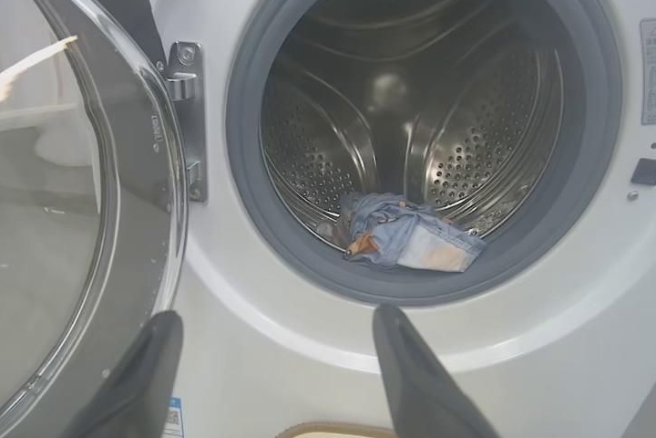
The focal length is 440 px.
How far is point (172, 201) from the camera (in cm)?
24.4
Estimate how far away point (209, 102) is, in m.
0.369
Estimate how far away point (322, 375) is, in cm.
46.7
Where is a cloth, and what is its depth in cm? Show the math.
Position in the image: (396, 230)
Edges: (339, 226), (479, 237)
Span in pixels = sqrt((479 - 339)**2 + (237 - 226)**2) = 140 px
Physical span ~ 14.3 cm
Depth = focal length * physical span / span in pixels = 440 * 14.3 / 140 = 44.9 cm
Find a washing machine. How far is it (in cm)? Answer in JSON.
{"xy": [555, 130], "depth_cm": 38.4}
